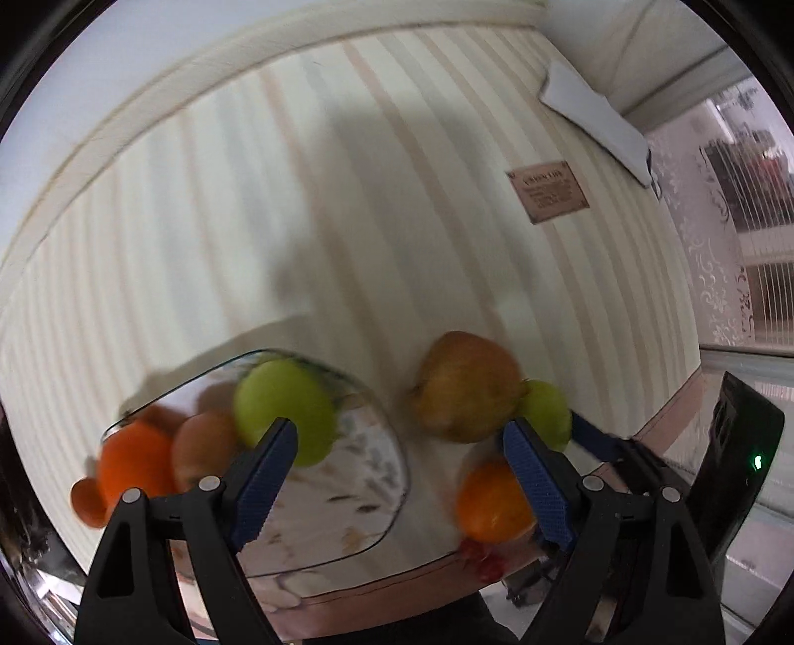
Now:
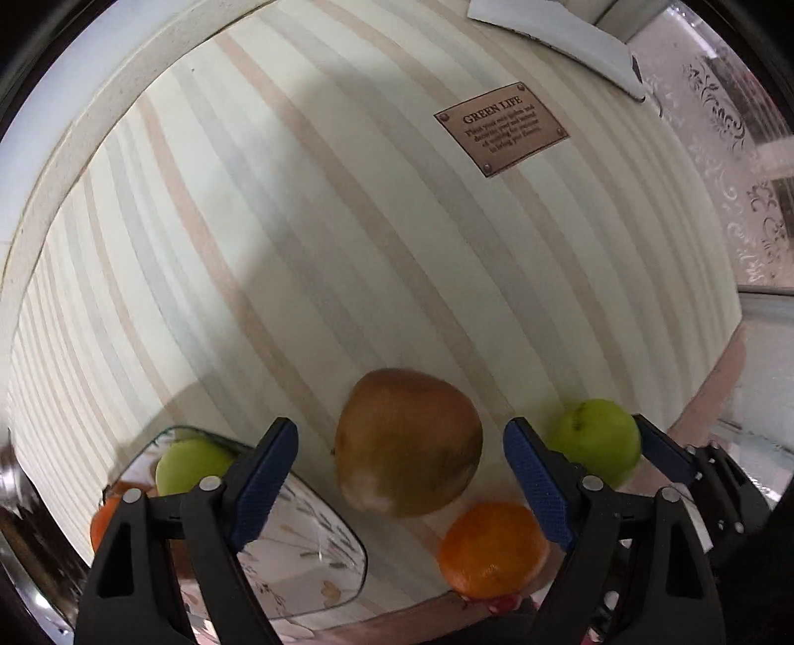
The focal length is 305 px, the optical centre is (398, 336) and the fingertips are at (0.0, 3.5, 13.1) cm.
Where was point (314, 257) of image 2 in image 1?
[409, 244]
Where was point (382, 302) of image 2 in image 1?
[452, 290]
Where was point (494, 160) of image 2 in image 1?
[538, 213]
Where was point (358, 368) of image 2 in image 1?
[427, 333]
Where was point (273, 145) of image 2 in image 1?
[387, 149]
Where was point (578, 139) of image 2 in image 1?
[595, 210]
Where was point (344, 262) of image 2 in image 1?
[431, 254]
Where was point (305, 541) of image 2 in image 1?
[341, 484]
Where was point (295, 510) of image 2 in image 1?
[344, 449]
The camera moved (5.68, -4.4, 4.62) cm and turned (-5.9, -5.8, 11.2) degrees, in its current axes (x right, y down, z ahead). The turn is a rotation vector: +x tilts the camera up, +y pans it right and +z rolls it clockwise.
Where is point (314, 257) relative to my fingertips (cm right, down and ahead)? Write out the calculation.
Match in image 1: (409, 244)
Lens distortion: small
With the camera's turn undone = (409, 244) rotated by (5.9, 5.8, -11.2) degrees = (419, 205)
Shift in x = 419 − 314 = 105 px
Pixels from centre = 419 − 398 = 21 px
Depth = (focal length × move right − pixels from centre × move ahead) / shift = (305 × 5.68 − 21 × 4.62) / 105 = (1732.4 − 97.02) / 105 = 1635.38 / 105 = 15.6 cm
Right of the camera ≈ -4.5 cm
Down from the camera ≈ -4.2 cm
Offset = (right, down, depth) − fingertips = (-4.5, -4.2, 15.6) − (0.0, 3.5, 13.1) = (-4.5, -7.7, 2.5) cm
Would the fingertips close on that exact spot? no
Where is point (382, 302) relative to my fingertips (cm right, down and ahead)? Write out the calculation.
Match in image 1: (452, 290)
Lens distortion: small
With the camera's turn undone = (452, 290) rotated by (5.9, 5.8, -11.2) degrees = (472, 243)
Shift in x = 472 − 382 = 90 px
Pixels from centre = 472 − 398 = 74 px
Depth = (focal length × move right − pixels from centre × move ahead) / shift = (305 × 5.68 − 74 × 4.62) / 90 = (1732.4 − 341.88) / 90 = 1390.52 / 90 = 15.5 cm
Right of the camera = (x − centre x) × depth / focal length = (382 − 398) × 15.5 / 305 = -0.8 cm
Down from the camera = (y − centre y) × depth / focal length = (302 − 336) × 15.5 / 305 = -1.7 cm
Offset = (right, down, depth) − fingertips = (-0.8, -1.7, 15.5) − (0.0, 3.5, 13.1) = (-0.8, -5.2, 2.4) cm
Would the fingertips close on that exact spot? no
